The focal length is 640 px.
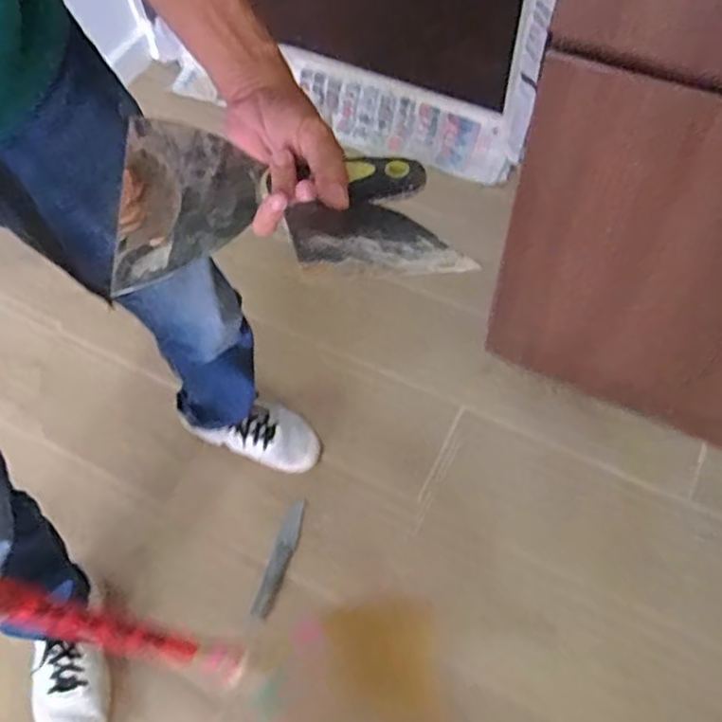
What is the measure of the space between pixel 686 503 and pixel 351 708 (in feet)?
2.135

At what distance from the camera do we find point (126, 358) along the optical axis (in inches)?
49.63

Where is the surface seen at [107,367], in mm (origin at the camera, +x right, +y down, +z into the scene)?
(-500, 12, 1254)

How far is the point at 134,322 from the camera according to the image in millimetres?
1274

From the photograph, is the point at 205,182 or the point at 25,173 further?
the point at 25,173

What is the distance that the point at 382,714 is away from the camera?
97.0 cm

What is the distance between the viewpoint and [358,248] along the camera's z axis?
14.15 inches

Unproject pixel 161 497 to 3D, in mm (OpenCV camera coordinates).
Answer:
(-356, 245, 1136)

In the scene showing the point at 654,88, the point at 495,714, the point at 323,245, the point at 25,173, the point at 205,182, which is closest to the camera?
the point at 323,245

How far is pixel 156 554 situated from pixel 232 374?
0.389 metres

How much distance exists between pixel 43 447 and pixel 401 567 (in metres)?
0.684

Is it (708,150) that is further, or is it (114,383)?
(114,383)

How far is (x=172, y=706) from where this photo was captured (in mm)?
986

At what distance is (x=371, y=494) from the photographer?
1.106m

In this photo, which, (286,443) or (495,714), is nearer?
(495,714)

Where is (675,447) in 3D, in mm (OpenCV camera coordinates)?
(559, 154, 1130)

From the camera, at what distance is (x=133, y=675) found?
3.308ft

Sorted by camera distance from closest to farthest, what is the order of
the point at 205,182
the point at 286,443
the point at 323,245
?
the point at 323,245
the point at 205,182
the point at 286,443

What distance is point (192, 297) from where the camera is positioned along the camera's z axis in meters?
0.707

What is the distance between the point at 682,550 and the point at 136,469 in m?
0.958

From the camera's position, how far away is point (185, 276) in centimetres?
69.8

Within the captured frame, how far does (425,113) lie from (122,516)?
3.469 ft

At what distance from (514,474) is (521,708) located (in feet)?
1.184
